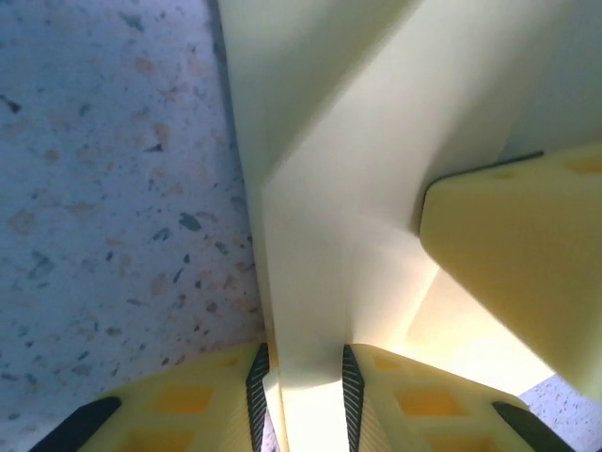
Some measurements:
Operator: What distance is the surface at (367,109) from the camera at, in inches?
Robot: 2.8 inches.
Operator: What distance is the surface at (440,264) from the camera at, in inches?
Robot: 3.2 inches.
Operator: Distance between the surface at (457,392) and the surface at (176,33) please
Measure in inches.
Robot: 3.2 inches.
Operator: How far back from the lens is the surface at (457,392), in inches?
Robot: 2.6 inches.
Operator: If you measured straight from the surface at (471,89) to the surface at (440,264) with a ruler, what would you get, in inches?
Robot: 1.5 inches.
